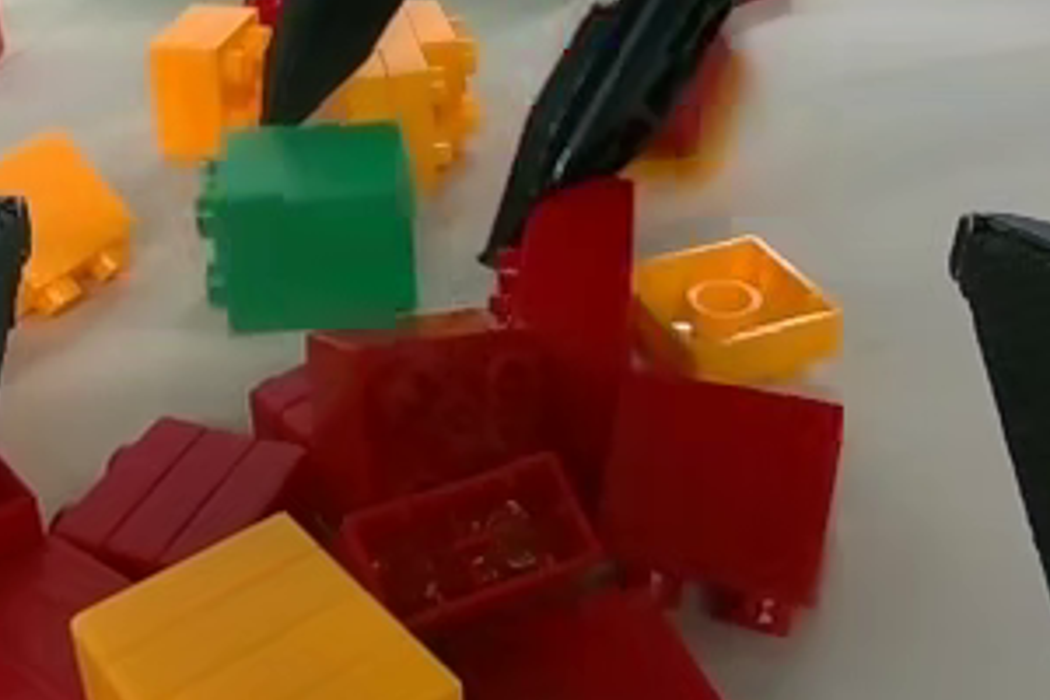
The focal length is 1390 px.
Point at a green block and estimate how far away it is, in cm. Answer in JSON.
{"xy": [306, 204], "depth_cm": 27.7}
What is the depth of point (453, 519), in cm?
19.2
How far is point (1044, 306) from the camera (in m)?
0.09
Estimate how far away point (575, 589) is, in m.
0.19
